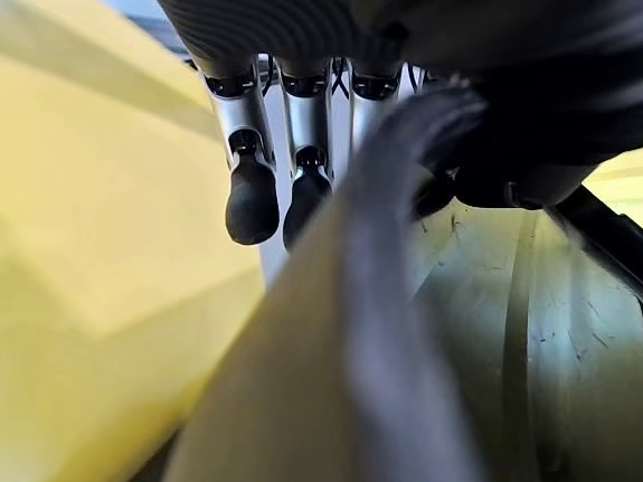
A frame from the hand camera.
Which is closest to the camera between the spot at pixel (29, 319) and the spot at pixel (281, 329)? Answer in a sentence. Answer: The spot at pixel (281, 329) is closer to the camera.
Between the spot at pixel (527, 188) and the spot at pixel (29, 319), how far is it? Report lengths in meters. Tell me briefly. Answer: Roughly 0.218 metres.
Is the spot at pixel (418, 147) at less than 0.06 metres from the camera? Answer: Nope.
What depth would a depth sensor at the camera report for the spot at pixel (206, 397)? Report lengths in meters. Tell me briefly. Answer: Close to 0.098 metres.
Assess if the spot at pixel (447, 163) is at a larger distance from the camera than the spot at pixel (314, 16). Answer: Yep.
Estimate how far from the lens the spot at pixel (527, 188) is. Report lengths in meters. Tell me briefly. Answer: Maybe 0.093 metres.
How far do you reckon the spot at pixel (206, 397) is from the spot at pixel (418, 147)? Report lengths in meters. Answer in a sentence. Answer: They're about 0.091 metres apart.
What is the direct line distance between the spot at pixel (314, 16) and the spot at pixel (281, 329)? Report lengths in meters. Answer in a sentence. Answer: They're about 0.065 metres apart.
